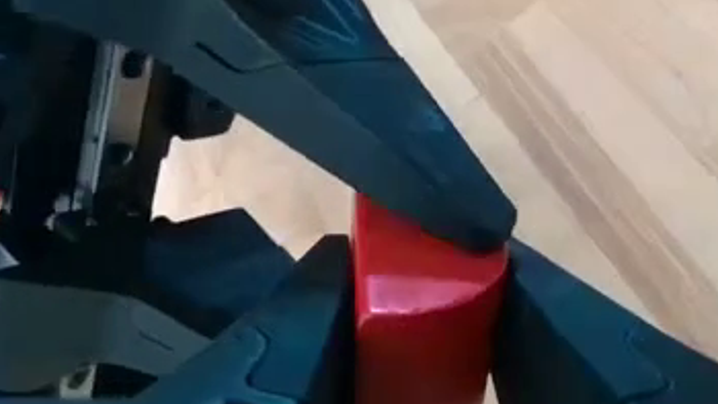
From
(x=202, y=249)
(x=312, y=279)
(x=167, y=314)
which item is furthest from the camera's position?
(x=202, y=249)

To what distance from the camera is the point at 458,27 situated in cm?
31.4

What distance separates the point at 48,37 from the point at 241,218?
0.057 meters

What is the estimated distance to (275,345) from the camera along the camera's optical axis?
0.229 ft

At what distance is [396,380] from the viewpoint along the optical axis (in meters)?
0.085

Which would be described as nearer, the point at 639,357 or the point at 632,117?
the point at 639,357

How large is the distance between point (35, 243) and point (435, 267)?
8.5cm

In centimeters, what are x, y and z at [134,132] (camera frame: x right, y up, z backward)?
(-4.6, 1.5, -13.7)

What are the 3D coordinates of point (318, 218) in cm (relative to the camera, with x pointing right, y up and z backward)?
(-1.9, -0.8, -32.4)

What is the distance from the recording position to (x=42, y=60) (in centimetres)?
12.1

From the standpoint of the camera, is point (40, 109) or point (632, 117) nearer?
point (40, 109)

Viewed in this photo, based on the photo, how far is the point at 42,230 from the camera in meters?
0.134

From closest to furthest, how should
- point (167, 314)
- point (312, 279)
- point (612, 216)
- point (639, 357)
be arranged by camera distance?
1. point (639, 357)
2. point (312, 279)
3. point (167, 314)
4. point (612, 216)

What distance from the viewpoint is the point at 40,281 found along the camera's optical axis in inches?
4.64

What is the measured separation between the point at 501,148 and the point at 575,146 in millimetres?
31

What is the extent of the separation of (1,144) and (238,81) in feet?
0.193

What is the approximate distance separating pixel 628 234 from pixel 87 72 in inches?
7.67

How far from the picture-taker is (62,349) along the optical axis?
124 mm

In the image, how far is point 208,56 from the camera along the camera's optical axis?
95 millimetres

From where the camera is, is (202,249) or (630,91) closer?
(202,249)

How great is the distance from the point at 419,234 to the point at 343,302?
0.016m

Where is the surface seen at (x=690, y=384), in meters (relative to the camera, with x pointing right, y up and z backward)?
(0.030, -0.017, -0.061)

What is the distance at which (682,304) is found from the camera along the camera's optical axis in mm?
228
